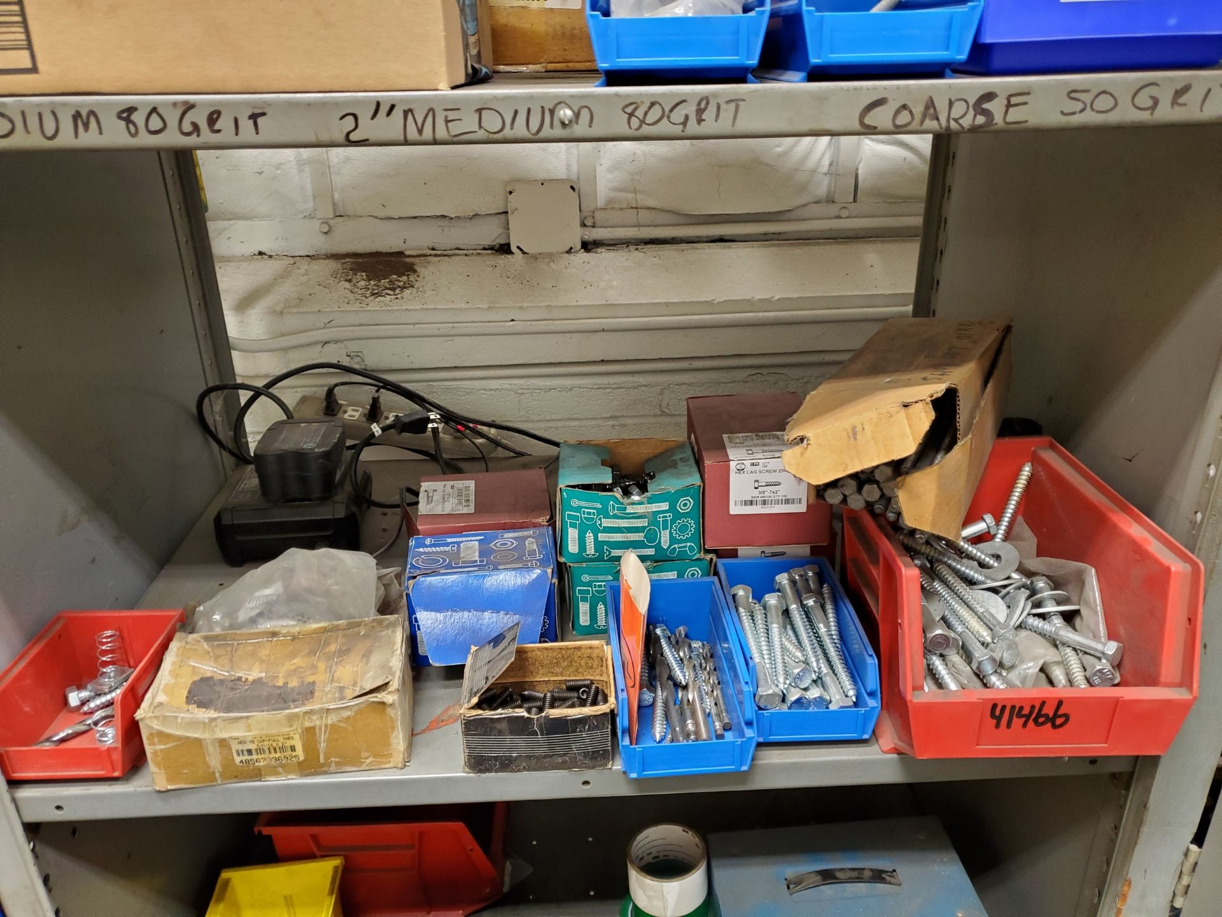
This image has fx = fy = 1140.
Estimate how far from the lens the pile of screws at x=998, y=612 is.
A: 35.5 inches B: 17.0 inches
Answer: A: 35.5 inches
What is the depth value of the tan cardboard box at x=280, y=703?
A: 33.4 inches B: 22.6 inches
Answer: A: 33.4 inches
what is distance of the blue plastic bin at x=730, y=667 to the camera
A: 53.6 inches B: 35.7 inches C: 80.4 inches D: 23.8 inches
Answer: B: 35.7 inches
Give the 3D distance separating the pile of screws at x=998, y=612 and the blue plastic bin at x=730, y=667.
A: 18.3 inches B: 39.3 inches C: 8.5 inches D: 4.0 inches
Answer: C: 8.5 inches
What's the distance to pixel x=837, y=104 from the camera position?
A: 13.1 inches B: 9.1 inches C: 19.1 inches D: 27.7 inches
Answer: D: 27.7 inches
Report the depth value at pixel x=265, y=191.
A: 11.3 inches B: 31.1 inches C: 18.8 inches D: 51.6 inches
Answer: D: 51.6 inches
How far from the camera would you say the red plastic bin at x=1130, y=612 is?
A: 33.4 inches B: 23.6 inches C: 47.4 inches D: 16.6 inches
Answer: A: 33.4 inches
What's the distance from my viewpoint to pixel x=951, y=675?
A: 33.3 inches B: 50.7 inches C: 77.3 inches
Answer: A: 33.3 inches
